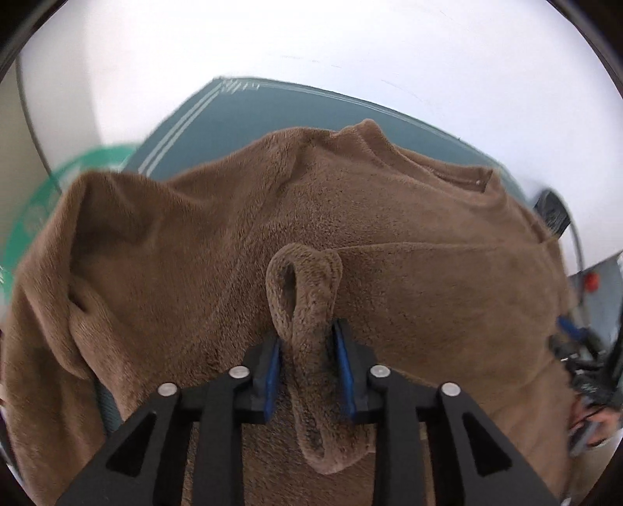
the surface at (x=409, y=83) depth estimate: 394 millimetres
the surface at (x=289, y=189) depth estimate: 183 millimetres
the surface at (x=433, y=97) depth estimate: 415 millimetres
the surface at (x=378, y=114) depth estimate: 333 millimetres
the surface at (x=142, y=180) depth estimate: 144 millimetres
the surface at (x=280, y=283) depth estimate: 118 millimetres
